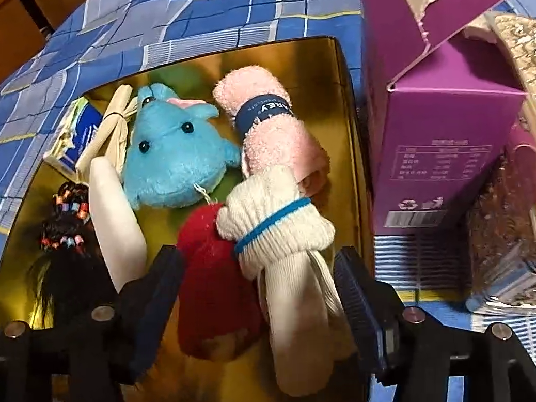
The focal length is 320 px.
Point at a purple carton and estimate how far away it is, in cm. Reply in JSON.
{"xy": [446, 96], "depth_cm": 9.3}
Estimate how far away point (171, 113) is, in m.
0.201
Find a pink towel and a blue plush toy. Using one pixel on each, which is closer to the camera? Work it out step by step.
Pink towel: at (254, 98), depth ≈ 22.8 cm
Blue plush toy: at (174, 152), depth ≈ 19.5 cm
Depths: 19.5 < 22.8
Answer: blue plush toy
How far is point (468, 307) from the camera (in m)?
0.137
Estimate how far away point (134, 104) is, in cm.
29.1
